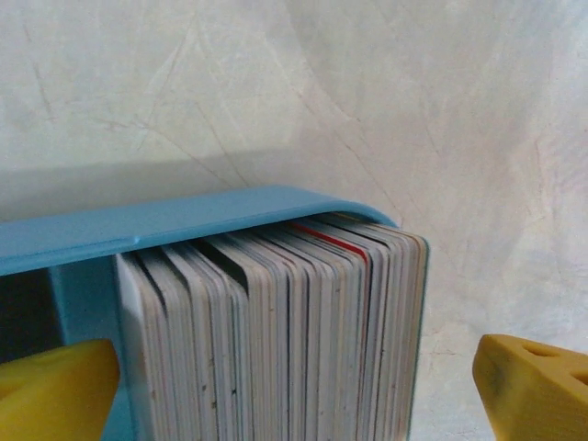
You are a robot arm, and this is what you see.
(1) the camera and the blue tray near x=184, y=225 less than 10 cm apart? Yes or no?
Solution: yes
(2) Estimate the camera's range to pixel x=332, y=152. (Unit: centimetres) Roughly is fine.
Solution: 14
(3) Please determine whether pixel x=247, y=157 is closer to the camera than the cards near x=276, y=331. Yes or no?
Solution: no
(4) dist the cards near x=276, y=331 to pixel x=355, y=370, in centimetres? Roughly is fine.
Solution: 3
